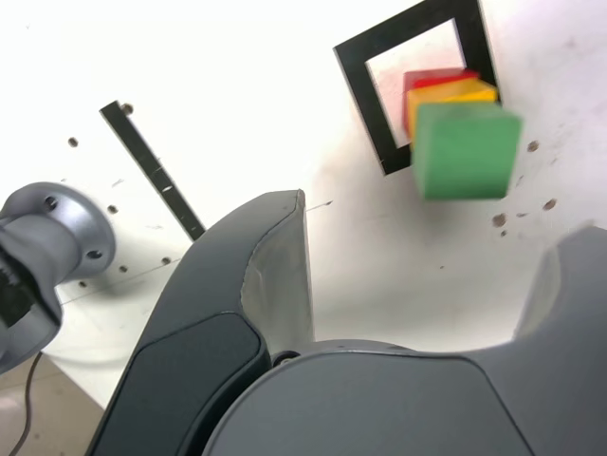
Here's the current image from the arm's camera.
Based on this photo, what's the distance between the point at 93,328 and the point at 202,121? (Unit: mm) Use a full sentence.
A string stretched from the point at 93,328 to the point at 202,121 would measure 295 mm.
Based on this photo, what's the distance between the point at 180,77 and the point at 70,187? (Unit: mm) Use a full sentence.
A string stretched from the point at 180,77 to the point at 70,187 would measure 155 mm.
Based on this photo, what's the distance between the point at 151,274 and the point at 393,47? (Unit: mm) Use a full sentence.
A string stretched from the point at 151,274 to the point at 393,47 would measure 306 mm.
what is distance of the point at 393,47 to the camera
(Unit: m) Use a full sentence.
The z-distance from the camera to the point at 393,47 is 0.26 m.
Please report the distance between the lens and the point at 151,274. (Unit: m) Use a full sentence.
In this image, the depth of the point at 151,274 is roughly 0.38 m.
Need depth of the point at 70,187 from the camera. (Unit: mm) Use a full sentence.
From the lens, the point at 70,187 is about 340 mm away.
